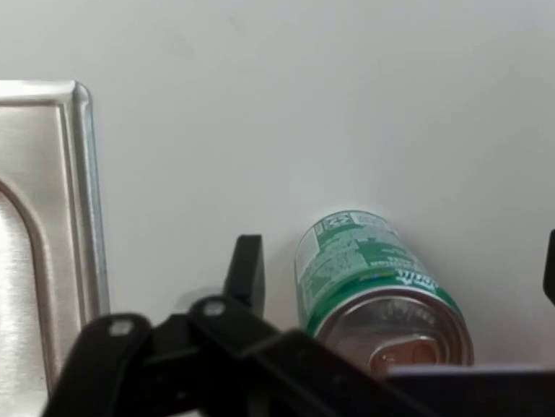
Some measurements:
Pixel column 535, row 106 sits 257mm from the camera.
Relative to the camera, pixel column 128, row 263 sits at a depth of 275mm.
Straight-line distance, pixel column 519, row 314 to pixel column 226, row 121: 186mm.
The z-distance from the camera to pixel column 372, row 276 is 179mm.
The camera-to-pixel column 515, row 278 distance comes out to 277mm.
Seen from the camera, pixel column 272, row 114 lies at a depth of 258mm.
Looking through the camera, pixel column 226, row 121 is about 259mm away.
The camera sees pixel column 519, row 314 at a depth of 282mm.
